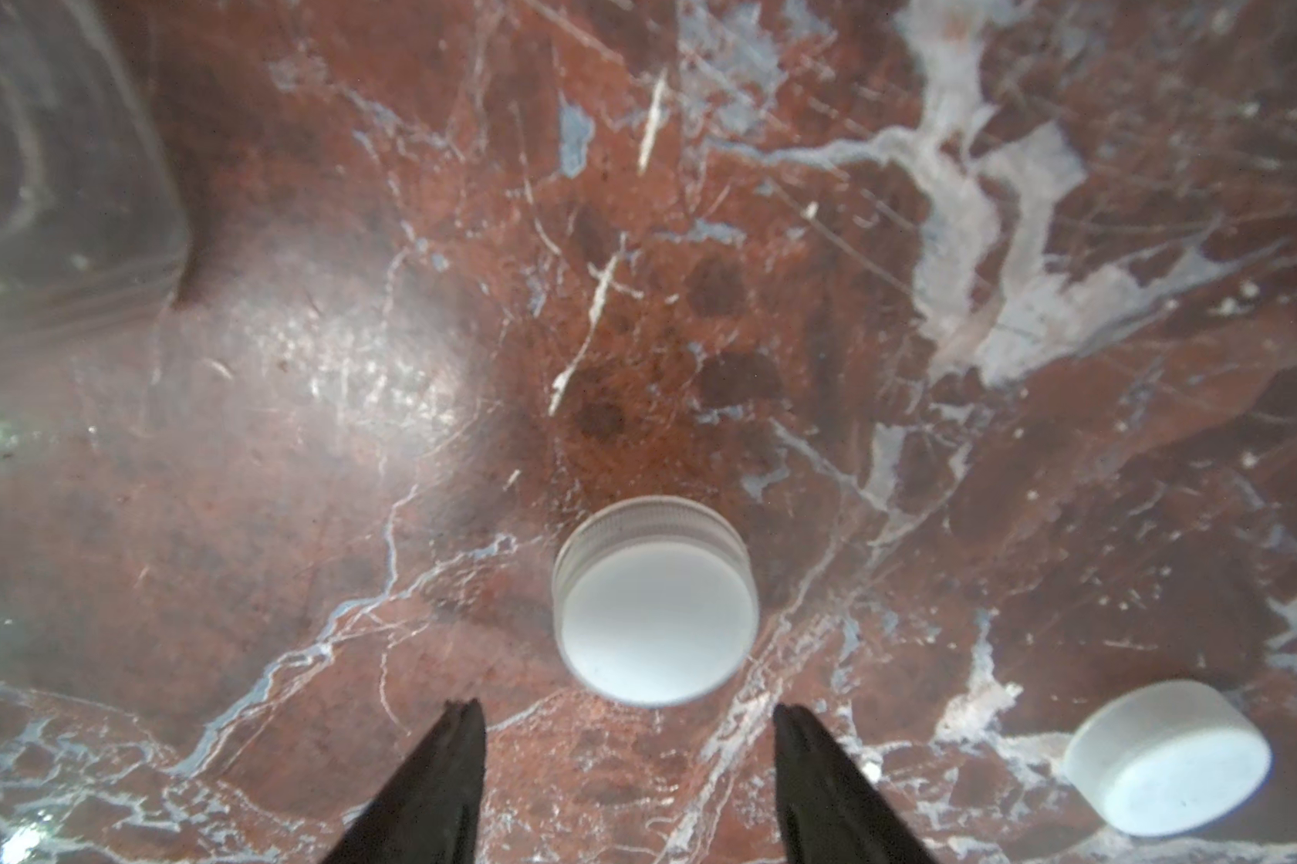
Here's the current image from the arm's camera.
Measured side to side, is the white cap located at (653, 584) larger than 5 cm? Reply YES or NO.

NO.

